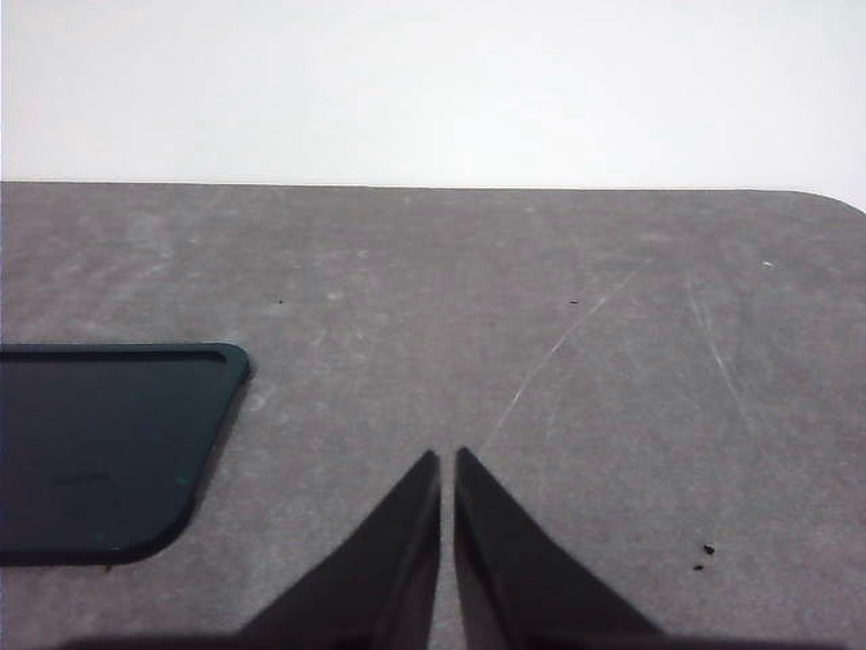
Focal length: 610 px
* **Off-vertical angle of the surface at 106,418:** 90°
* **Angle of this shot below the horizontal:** 30°
